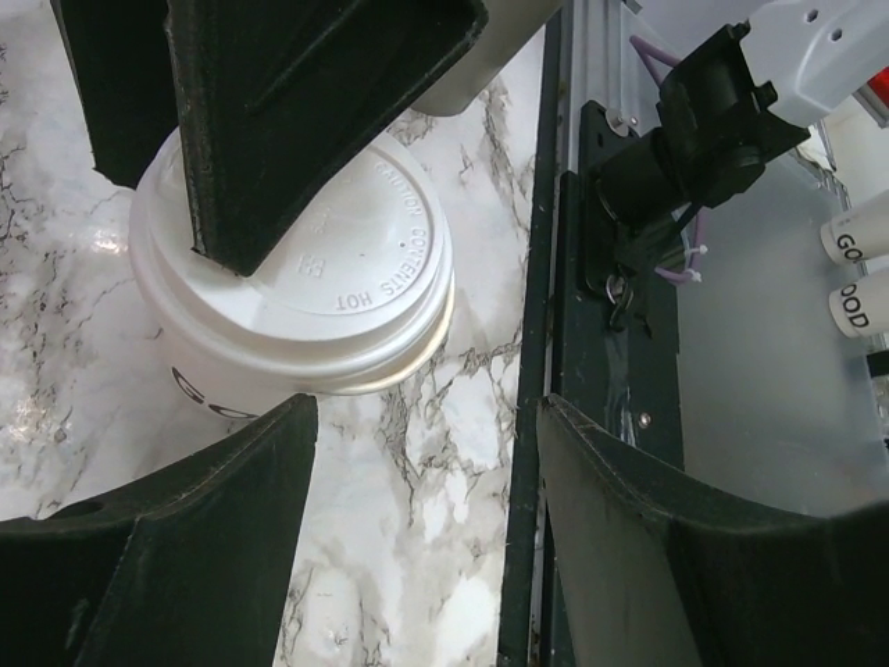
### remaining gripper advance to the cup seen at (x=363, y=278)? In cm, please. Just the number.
2.4

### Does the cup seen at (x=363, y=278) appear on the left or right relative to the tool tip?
left

